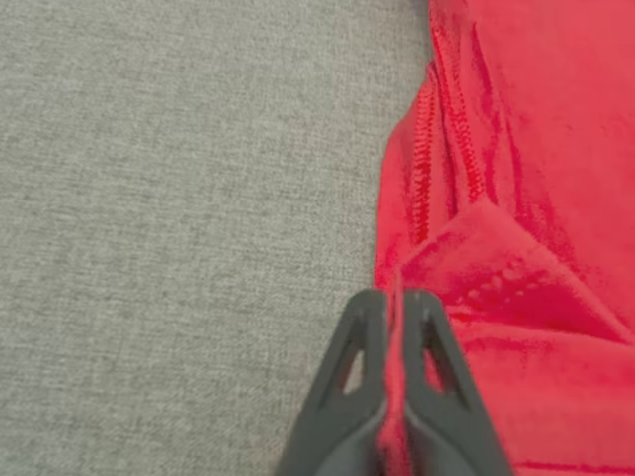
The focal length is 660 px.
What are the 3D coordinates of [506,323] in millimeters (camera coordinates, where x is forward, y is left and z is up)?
(154, -46, -21)

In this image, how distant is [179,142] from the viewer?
7.84 inches

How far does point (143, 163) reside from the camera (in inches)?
7.58

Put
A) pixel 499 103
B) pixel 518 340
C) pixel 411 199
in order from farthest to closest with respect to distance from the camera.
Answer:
pixel 499 103 → pixel 411 199 → pixel 518 340

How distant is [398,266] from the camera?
0.17m

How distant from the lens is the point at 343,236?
0.18 meters

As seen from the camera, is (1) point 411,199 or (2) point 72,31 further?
(2) point 72,31

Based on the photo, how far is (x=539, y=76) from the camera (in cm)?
22.4

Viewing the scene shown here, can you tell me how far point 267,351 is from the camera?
160 millimetres

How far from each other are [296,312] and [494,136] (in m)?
0.09

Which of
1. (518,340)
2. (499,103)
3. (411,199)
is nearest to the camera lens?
(518,340)

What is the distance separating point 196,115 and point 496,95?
0.315 feet

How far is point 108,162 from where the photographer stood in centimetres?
19.2

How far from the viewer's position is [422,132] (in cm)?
20.0

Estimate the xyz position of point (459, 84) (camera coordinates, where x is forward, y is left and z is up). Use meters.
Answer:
(0.211, -0.047, 0.050)

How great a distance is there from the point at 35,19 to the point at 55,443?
0.15m

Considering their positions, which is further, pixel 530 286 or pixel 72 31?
pixel 72 31

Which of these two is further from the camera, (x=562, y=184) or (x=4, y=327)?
(x=562, y=184)

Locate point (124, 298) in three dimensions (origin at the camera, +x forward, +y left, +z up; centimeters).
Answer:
(16.5, 4.7, -1.5)

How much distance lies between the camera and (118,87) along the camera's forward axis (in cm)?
21.2

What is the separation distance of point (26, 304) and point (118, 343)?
2.5 cm

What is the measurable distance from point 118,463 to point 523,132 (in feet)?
0.49
